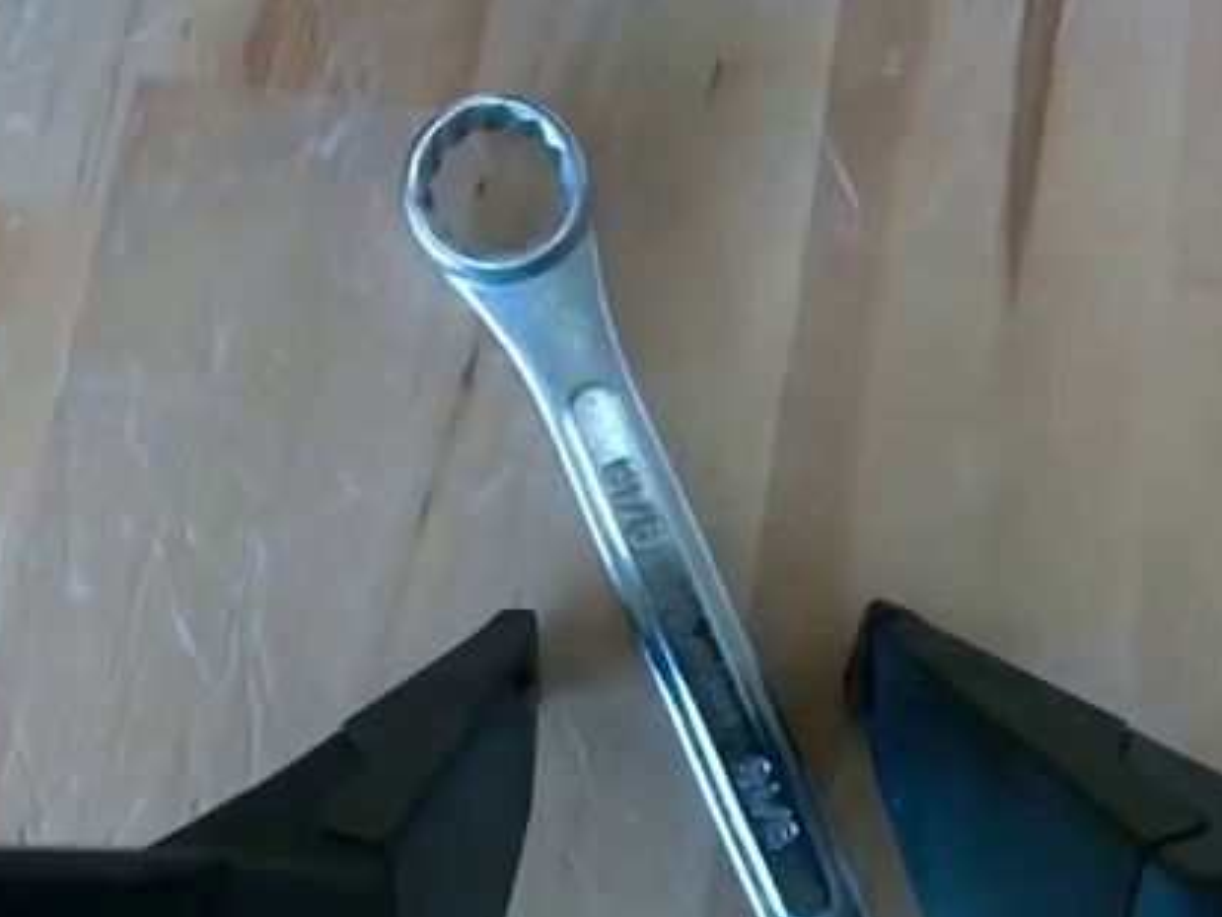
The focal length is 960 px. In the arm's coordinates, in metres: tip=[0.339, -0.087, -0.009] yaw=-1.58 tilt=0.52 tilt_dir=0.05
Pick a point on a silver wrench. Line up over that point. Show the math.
Silver wrench: at (628, 510)
Going straight down, the gripper lands at: (716, 653)
Error right in the picture ≈ -0.009 m
Error up in the picture ≈ 0.016 m
Picture right, in the arm's axes = (cos(yaw), sin(yaw)) = (cos(-1.58), sin(-1.58)) = (-0.009, -1.000)
Picture up, in the arm's axes = (-sin(yaw), cos(yaw)) = (1.000, -0.009)
Move = error right × picture right + error up × picture up = -0.009 × (-0.009, -1.000) + 0.016 × (1.000, -0.009) = (0.016, 0.009) m
Target = tip + move = (0.339, -0.087) + (0.016, 0.009) = (0.355, -0.078) m
Distance to move = √(0.016² + 0.009²) = 0.018 m
Lined up before moving (within 0.02 m)? 0.018 < 0.02, so yes
